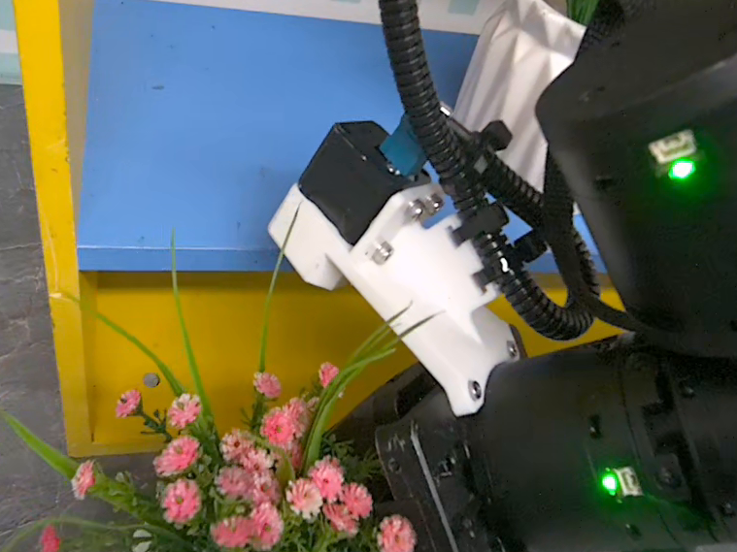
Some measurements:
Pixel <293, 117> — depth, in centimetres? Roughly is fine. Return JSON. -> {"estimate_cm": 33}
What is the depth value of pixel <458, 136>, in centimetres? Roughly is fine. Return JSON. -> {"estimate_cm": 18}
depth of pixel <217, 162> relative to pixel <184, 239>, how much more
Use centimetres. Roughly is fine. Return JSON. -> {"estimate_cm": 4}
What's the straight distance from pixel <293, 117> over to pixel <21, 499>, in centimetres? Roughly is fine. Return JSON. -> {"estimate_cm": 22}
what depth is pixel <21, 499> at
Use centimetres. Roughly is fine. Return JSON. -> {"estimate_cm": 30}
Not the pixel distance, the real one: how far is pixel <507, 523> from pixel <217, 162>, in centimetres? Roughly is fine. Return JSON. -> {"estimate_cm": 19}
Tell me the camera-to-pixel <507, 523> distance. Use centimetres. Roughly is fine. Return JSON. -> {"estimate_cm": 19}
